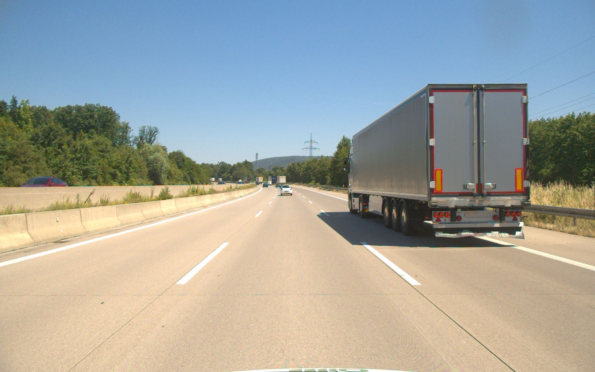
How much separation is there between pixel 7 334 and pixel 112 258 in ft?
18.4

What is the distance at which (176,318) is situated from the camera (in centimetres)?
568

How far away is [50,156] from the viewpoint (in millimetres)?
69013

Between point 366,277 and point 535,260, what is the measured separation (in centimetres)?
391

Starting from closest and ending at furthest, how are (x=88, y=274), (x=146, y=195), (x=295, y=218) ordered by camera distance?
(x=88, y=274) → (x=295, y=218) → (x=146, y=195)

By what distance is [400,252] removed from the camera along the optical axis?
36.1 ft

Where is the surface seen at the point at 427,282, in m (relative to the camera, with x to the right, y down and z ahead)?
(1.93, 1.47, 7.72)

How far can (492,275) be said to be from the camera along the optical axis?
27.4ft

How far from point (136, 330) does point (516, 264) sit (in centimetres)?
722

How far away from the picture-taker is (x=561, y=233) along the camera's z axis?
14984mm

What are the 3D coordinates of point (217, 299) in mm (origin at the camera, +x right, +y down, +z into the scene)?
(-1116, 1464, 6603)

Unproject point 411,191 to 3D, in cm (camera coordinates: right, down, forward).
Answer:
(316, 22, 1456)

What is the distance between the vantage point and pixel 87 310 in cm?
600

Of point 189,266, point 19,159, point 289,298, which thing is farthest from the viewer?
point 19,159

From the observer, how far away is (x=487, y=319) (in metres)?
5.66

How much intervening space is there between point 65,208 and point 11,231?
6747mm

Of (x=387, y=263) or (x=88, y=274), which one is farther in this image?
(x=387, y=263)

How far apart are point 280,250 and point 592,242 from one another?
316 inches

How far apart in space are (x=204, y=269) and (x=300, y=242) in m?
4.54

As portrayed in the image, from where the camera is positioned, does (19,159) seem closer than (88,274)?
No

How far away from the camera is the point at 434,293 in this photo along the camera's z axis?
697 centimetres

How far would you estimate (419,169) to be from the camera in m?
13.8

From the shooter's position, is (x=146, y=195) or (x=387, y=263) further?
(x=146, y=195)
